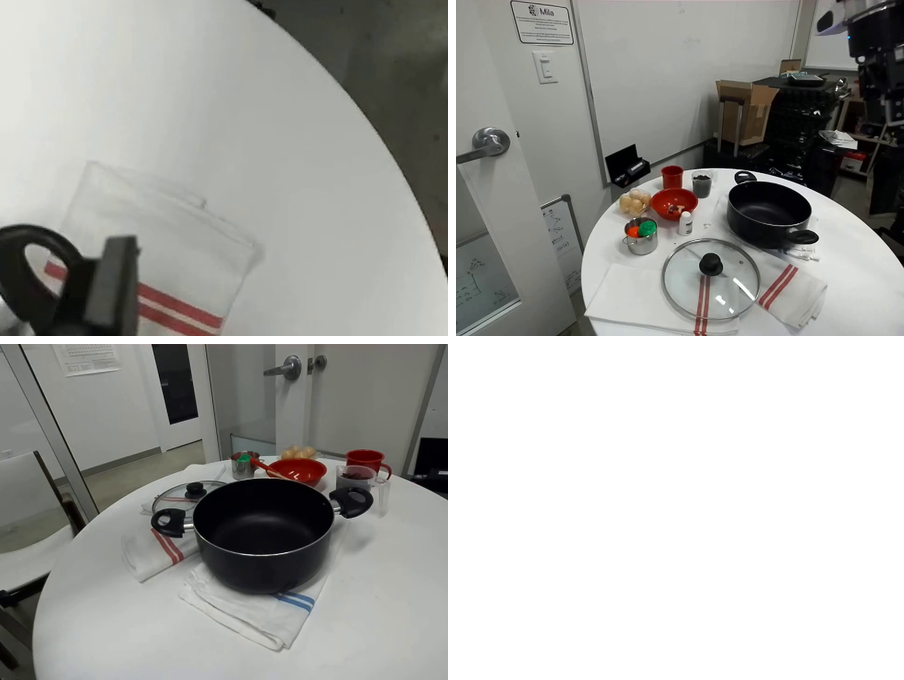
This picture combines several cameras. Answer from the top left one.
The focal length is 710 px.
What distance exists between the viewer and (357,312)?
24.37 inches

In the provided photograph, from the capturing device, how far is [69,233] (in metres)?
0.559

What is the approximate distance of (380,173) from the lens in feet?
2.047

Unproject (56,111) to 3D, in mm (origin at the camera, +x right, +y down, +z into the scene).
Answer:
(-133, -45, 561)

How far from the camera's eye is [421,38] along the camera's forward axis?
1561mm

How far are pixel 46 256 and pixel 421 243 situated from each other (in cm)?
32.3

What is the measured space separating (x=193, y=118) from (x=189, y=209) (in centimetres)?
7.4

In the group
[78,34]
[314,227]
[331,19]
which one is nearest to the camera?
[78,34]

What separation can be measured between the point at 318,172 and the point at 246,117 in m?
0.079

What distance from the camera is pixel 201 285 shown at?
0.583m

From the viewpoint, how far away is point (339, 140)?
615 mm

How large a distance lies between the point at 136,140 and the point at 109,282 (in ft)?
1.468

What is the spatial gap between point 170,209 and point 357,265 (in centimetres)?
17.0

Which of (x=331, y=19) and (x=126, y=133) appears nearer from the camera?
(x=126, y=133)

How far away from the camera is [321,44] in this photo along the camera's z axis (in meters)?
1.507

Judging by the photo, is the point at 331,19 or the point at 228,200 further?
the point at 331,19

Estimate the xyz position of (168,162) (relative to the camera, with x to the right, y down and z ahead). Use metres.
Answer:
(-0.045, -0.005, 0.581)

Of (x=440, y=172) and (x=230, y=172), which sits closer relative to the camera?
(x=230, y=172)

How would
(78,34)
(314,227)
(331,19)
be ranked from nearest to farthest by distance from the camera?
(78,34), (314,227), (331,19)

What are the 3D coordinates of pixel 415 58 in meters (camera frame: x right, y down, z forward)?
(0.409, -0.236, 1.558)

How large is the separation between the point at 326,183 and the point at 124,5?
224mm

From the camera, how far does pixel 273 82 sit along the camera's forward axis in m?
0.601

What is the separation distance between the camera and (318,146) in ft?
2.002
